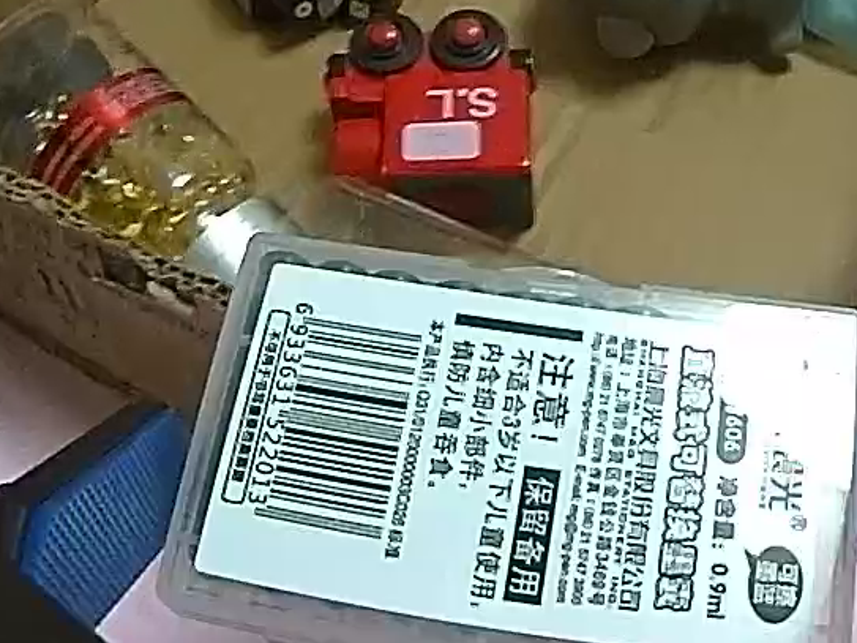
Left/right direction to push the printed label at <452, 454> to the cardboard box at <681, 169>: right.
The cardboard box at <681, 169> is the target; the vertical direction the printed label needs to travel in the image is up.
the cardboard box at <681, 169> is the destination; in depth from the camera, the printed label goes farther
